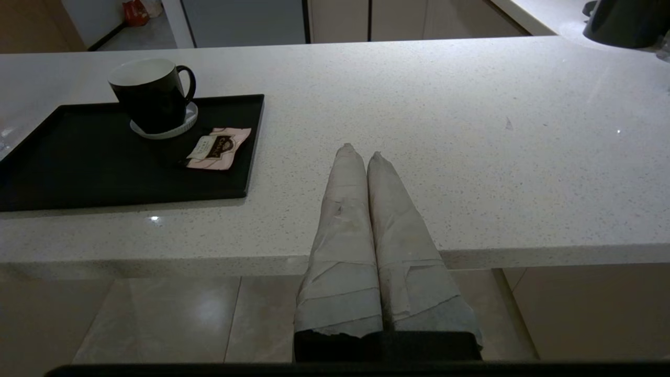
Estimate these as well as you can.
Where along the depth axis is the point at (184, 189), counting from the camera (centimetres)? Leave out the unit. 43.6
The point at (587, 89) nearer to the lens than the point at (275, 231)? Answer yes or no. No
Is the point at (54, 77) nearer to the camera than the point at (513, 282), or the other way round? point at (54, 77)
